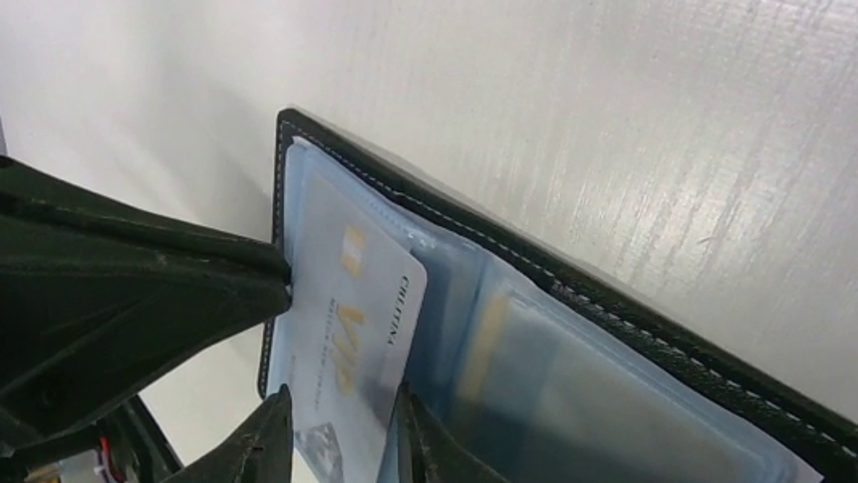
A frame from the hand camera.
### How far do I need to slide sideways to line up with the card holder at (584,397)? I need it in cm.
Should be 4.5 cm right.

